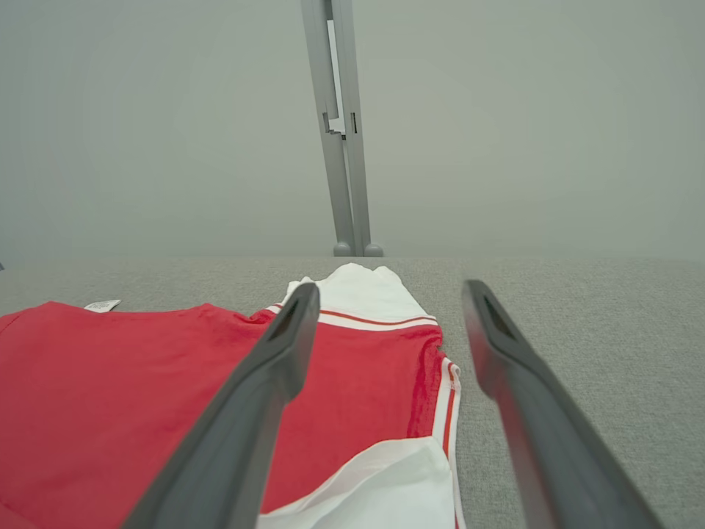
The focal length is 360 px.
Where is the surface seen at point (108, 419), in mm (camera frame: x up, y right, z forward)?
(-114, -180, 275)

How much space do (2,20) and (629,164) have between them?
3.880 feet

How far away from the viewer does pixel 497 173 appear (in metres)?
0.640

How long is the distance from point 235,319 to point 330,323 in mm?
88

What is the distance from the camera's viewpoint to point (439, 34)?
1.813 feet

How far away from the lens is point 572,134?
58.3 centimetres

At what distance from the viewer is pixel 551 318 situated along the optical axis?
320 mm

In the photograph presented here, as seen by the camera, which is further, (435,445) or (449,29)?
(449,29)

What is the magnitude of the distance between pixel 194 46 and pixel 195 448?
0.758m

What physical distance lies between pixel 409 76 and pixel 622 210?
17.92 inches

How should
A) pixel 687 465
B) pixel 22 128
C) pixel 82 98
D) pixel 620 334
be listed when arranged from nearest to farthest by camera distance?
pixel 687 465
pixel 620 334
pixel 82 98
pixel 22 128

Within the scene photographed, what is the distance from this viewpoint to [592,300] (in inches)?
13.37

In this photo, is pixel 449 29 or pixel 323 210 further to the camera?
pixel 323 210

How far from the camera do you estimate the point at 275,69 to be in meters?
0.639

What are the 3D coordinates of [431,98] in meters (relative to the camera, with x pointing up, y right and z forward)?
(0.280, 0.134, 0.602)

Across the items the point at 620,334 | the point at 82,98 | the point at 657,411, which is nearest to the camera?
the point at 657,411

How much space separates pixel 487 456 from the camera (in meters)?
0.217

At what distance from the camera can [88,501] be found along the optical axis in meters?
0.226

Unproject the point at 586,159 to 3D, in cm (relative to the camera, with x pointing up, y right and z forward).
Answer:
(18.2, 40.6, 59.8)

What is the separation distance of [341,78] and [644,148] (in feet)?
1.727

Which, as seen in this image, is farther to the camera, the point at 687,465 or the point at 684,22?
the point at 684,22

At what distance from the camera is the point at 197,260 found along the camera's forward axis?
50.1cm

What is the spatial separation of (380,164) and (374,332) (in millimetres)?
438
